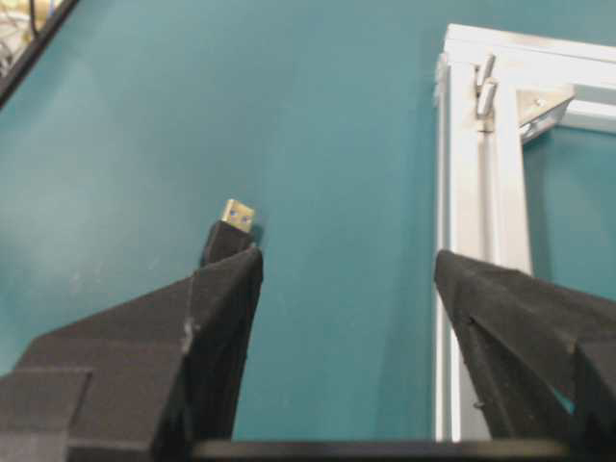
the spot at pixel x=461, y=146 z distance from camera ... 0.258 meters
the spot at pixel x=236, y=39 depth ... 0.331 meters
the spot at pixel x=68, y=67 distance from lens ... 0.309 meters
